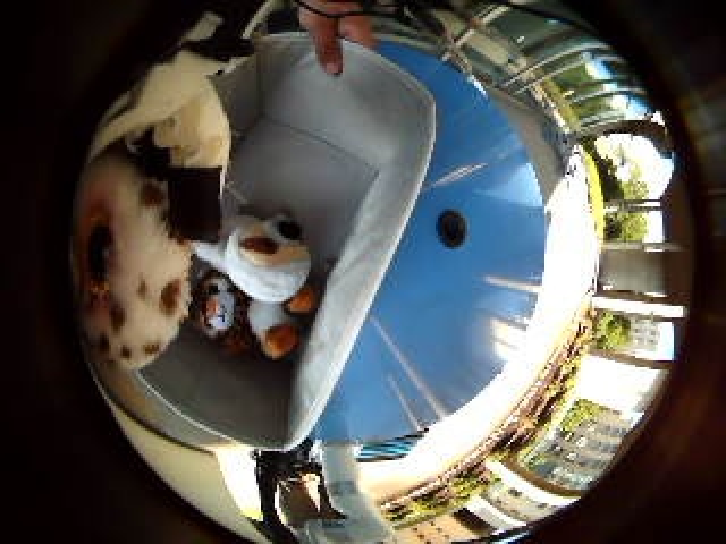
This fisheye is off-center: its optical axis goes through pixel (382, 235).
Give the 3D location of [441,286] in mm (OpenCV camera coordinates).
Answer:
(115, 69, 305)

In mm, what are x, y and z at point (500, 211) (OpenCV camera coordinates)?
(300, -94, 365)

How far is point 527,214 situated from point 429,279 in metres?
0.43

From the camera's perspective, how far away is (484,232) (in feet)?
1.13

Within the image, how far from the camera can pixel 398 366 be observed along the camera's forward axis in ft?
0.91

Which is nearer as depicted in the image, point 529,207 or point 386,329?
point 386,329

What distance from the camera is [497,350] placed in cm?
39.6

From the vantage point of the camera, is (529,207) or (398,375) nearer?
(398,375)

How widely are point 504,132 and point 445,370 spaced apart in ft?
2.27

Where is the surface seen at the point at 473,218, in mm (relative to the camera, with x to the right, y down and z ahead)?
(197, -65, 330)

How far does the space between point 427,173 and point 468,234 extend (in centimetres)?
14.8

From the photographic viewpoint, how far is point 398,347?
0.28 meters

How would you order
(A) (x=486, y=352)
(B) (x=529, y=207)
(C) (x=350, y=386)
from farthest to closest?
(B) (x=529, y=207)
(A) (x=486, y=352)
(C) (x=350, y=386)

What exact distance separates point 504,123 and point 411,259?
57.2 centimetres

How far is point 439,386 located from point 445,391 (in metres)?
0.04

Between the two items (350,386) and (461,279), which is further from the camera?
(461,279)

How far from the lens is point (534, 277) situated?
455 millimetres

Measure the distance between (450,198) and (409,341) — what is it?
10.95 inches

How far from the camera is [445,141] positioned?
0.996 feet

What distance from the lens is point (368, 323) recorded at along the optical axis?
0.847ft

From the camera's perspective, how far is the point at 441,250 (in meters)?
0.30

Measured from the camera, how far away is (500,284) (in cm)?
37.3

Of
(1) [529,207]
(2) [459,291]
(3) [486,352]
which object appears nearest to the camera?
(2) [459,291]
